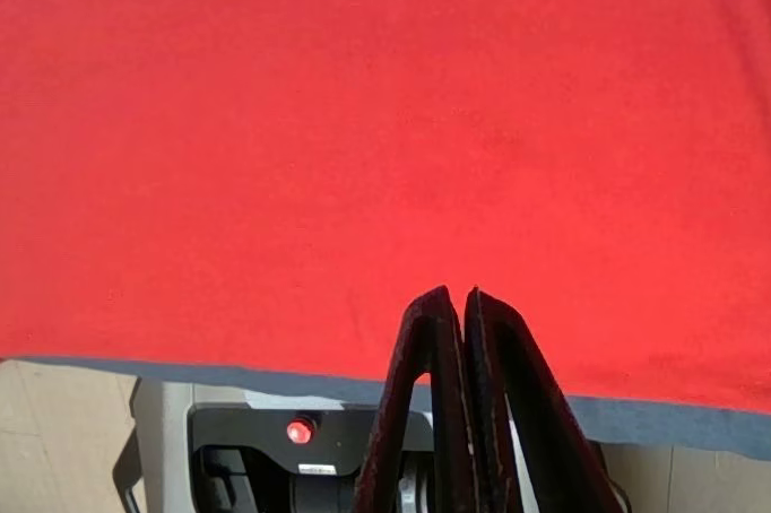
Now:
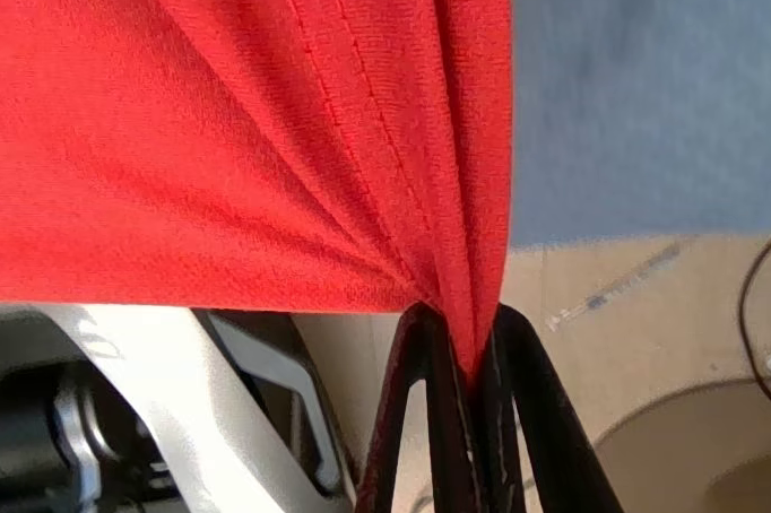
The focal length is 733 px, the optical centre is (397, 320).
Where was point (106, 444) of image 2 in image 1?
out of view
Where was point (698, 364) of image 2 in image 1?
out of view
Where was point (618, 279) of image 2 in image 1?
out of view
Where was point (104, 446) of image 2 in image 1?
out of view
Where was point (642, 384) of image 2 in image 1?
out of view
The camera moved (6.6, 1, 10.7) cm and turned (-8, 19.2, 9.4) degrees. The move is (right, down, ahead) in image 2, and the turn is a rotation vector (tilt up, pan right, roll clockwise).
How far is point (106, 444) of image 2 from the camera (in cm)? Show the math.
In image 1: out of view, so can't triangulate
Depth by eye ≈ 66.0 cm
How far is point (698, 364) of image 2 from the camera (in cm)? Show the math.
In image 1: out of view, so can't triangulate
Depth by eye ≈ 87.9 cm
